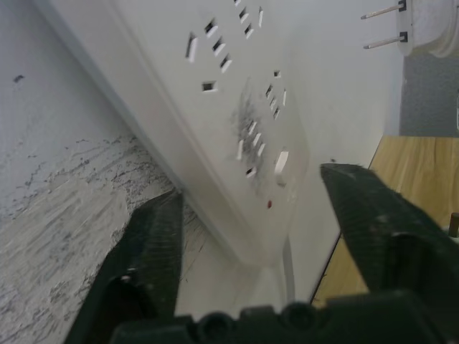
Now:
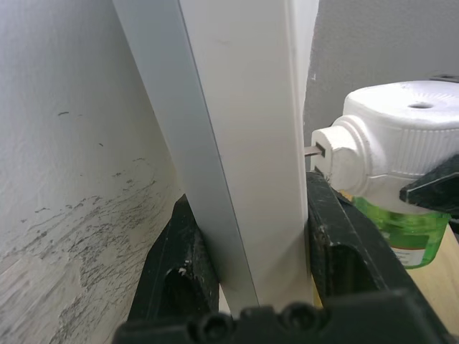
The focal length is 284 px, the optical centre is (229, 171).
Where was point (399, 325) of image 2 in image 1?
on the gripper
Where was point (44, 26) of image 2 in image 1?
out of view
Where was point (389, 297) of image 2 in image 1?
on the gripper
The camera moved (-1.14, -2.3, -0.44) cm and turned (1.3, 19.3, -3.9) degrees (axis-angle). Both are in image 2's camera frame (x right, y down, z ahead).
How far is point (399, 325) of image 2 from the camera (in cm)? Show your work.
In image 1: it moves with the camera, so can't triangulate
Depth ~ 4.8 cm
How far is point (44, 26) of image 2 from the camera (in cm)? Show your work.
In image 1: out of view, so can't triangulate
Depth ~ 7.1 cm
